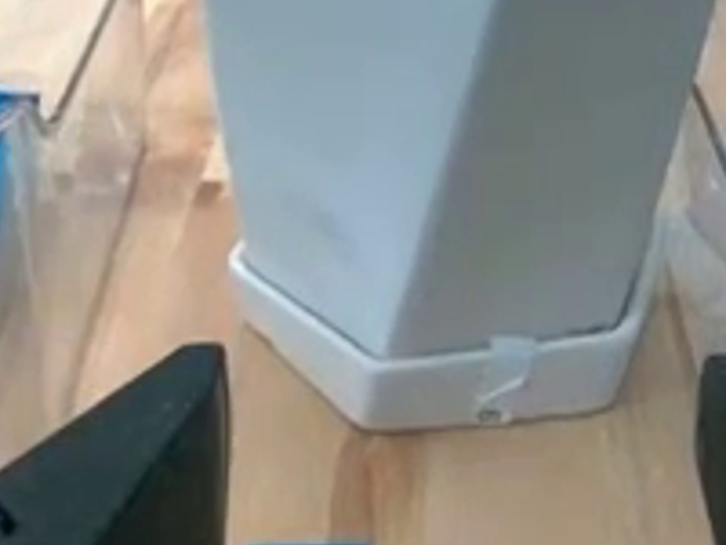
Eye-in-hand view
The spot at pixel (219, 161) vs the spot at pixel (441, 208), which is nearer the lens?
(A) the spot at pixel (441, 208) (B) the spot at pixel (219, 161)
A
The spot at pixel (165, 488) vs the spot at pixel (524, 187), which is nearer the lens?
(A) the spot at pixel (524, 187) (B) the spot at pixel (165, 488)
B
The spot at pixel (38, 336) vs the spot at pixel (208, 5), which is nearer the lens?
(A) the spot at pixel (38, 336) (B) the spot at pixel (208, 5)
B
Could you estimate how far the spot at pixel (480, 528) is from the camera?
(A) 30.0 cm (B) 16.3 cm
A
